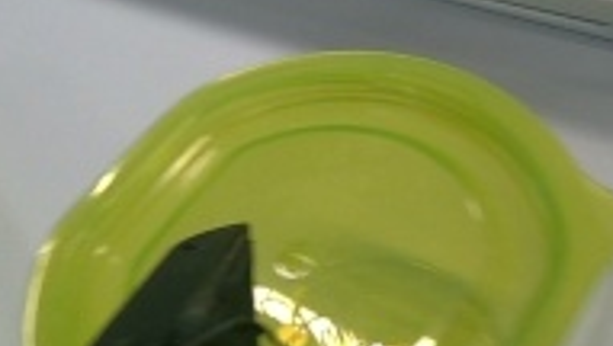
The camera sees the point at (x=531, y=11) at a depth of 23.5 centimetres.
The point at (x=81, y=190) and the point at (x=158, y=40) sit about 7.6 centimetres from each other.
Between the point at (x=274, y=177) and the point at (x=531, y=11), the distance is 11.5 centimetres.
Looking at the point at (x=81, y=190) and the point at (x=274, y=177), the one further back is the point at (x=81, y=190).
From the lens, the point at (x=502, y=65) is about 23.1 centimetres away.
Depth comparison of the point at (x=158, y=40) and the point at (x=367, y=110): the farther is the point at (x=158, y=40).
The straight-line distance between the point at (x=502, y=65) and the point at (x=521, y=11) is 2.2 centimetres.
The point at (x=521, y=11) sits 23.7 centimetres from the camera.
